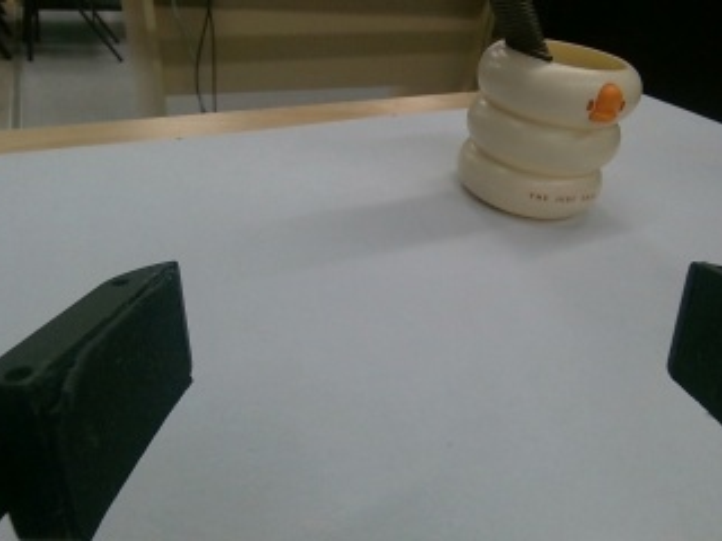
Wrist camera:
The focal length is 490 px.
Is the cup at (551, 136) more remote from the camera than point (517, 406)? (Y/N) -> Y
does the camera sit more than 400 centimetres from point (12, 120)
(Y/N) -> N
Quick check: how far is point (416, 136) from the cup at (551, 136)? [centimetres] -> 16.2 centimetres
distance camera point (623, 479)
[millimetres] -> 180 millimetres
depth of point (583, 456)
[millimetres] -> 186 millimetres
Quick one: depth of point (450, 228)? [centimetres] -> 31.5 centimetres
